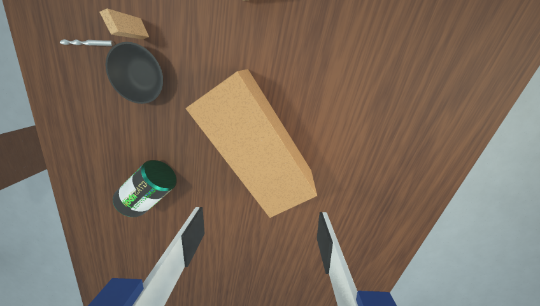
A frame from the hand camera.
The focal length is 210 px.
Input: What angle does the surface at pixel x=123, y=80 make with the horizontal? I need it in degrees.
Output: 47
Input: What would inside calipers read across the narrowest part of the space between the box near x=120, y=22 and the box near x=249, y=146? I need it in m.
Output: 0.133
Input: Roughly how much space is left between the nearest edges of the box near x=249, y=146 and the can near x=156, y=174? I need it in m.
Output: 0.154
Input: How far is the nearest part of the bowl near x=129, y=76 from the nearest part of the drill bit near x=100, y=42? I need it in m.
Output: 0.021
